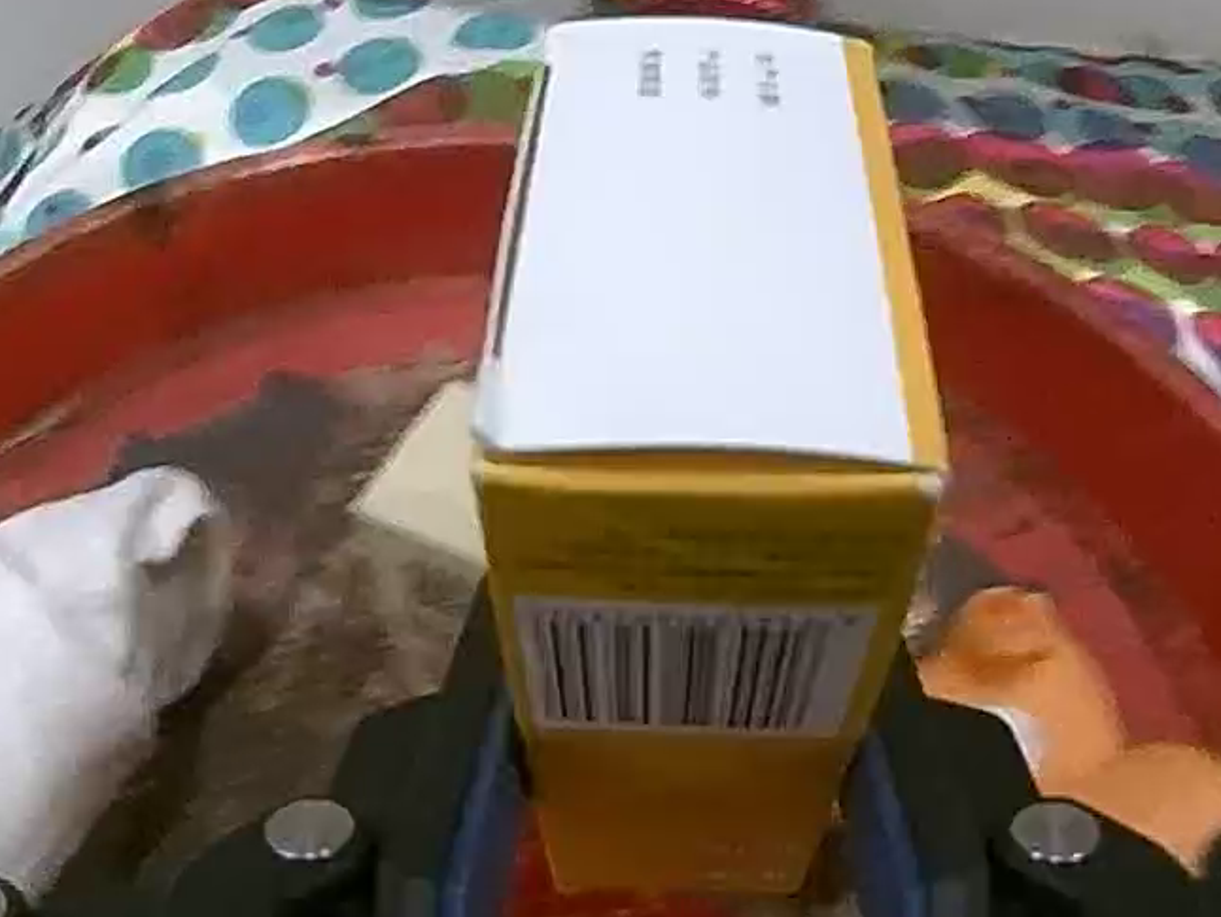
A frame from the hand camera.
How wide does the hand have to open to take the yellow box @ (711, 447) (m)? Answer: 0.028 m.
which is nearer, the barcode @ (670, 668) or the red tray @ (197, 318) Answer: The barcode.
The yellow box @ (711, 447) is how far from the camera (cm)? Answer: 6.8 cm.
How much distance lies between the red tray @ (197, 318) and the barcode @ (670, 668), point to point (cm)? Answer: 21.5 cm.
